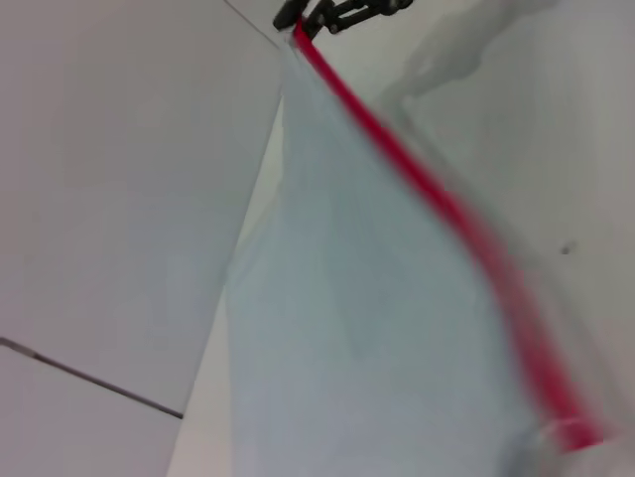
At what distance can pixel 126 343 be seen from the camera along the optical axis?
1.396ft

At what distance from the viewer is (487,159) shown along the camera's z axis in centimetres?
33.4

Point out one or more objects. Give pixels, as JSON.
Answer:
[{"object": "zipper", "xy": [446, 209]}]

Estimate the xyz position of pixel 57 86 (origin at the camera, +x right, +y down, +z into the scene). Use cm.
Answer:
(-17.4, -10.6, 41.9)

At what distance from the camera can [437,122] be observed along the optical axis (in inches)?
15.41

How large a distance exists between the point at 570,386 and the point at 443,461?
0.061 metres

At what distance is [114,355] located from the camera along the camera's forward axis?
16.39 inches

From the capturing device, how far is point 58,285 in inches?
15.43

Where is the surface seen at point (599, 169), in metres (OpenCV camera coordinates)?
(0.129, -0.032, 0.272)

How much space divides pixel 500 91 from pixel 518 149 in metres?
0.054

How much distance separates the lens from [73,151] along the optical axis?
1.376ft

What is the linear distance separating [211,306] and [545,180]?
0.295 metres

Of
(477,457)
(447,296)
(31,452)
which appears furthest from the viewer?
(31,452)

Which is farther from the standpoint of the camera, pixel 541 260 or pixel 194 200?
pixel 194 200

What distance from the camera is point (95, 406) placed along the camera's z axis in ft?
1.310

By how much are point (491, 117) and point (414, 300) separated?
119 mm

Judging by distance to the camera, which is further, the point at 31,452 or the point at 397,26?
the point at 397,26

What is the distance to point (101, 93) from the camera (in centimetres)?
44.7
